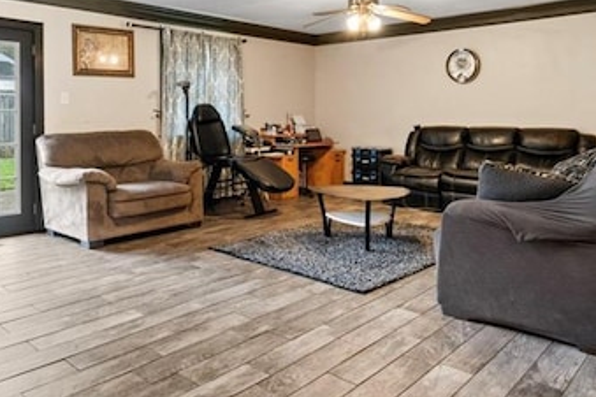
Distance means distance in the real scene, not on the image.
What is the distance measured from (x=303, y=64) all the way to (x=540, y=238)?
573 cm

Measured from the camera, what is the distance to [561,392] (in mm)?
2291

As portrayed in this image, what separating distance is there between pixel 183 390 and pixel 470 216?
5.42 ft

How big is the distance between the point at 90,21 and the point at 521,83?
4.85m

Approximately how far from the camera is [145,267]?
3752 mm

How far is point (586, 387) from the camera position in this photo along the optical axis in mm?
2340

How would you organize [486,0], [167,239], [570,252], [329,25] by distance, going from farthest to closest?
1. [329,25]
2. [486,0]
3. [167,239]
4. [570,252]

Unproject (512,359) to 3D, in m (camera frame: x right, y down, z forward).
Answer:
(0.94, 0.71, 2.56)

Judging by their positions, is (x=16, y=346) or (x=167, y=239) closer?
(x=16, y=346)

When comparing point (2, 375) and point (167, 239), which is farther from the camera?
point (167, 239)

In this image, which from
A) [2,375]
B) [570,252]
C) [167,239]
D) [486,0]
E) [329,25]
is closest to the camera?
[2,375]

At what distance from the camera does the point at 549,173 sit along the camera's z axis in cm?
287

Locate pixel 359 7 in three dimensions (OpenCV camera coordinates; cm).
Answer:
(53, -170, 466)

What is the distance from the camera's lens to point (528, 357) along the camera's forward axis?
2586 mm

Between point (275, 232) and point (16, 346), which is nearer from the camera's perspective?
point (16, 346)

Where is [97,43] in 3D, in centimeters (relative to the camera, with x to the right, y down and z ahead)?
(-205, -159, 512)

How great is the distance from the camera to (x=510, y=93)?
21.1ft

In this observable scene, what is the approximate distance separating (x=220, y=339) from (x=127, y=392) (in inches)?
23.4

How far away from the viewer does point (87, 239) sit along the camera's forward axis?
4.23 meters

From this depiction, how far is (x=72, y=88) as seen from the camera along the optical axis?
4.97 m

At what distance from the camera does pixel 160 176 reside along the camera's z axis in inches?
206

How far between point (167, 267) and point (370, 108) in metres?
4.58

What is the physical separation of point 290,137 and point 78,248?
3.53 metres
